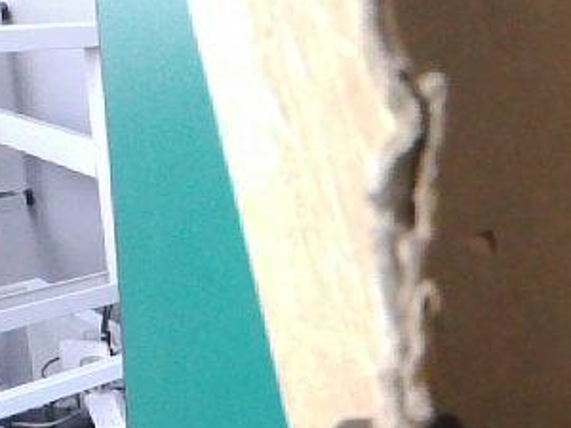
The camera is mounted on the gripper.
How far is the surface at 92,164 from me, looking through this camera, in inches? ~98.1 in
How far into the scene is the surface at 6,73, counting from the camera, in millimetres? ~3228 mm
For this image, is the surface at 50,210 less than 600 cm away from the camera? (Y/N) Y
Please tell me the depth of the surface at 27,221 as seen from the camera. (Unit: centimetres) ~347.7 cm
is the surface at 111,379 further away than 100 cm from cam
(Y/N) Y
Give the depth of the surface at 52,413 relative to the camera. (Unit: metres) ~2.845 m
